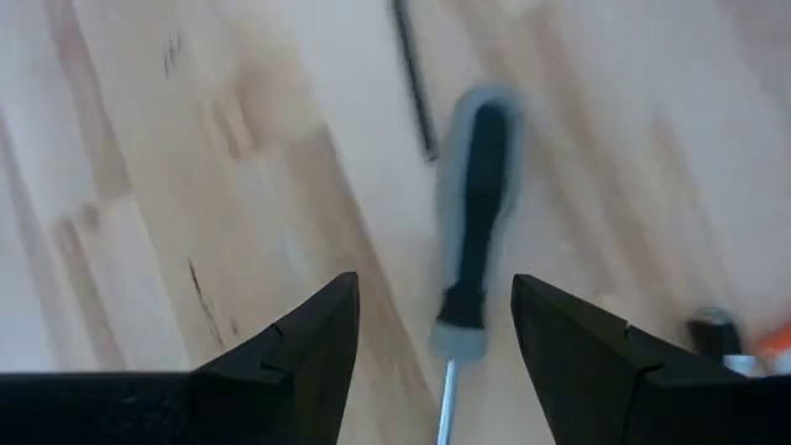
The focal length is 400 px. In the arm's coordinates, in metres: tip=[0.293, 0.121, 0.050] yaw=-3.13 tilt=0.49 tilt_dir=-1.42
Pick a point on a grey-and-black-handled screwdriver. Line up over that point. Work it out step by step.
Grey-and-black-handled screwdriver: pixel (470, 223)
Where the gripper would land: (436, 286)
Gap right in the image ≈ 0.011 m
Gap up in the image ≈ 0.024 m
Image right, in the arm's axes = (cos(yaw), sin(yaw)) = (cos(-3.13), sin(-3.13)) = (-1.000, -0.012)
Image up, in the arm's axes = (-sin(yaw), cos(yaw)) = (0.012, -1.000)
Move = gap right × image right + gap up × image up = 0.011 × (-1.000, -0.012) + 0.024 × (0.012, -1.000) = (-0.011, -0.024) m
Goal = tip + move = (0.293, 0.121) + (-0.011, -0.024) = (0.282, 0.097) m
Distance to move = √((-0.011)² + (-0.024)²) = 0.026 m
Lined up before the move (within 0.02 m)? 0.026 ≥ 0.02, so no
